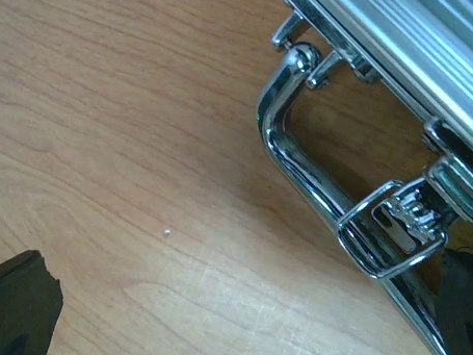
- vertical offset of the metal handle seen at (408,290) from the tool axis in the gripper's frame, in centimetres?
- It's 2.1 cm down in the gripper's frame.
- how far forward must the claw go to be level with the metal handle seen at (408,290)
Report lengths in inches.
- It's 0.6 in.
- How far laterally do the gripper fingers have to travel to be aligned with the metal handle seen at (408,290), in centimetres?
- It comes to 4.7 cm to the right.
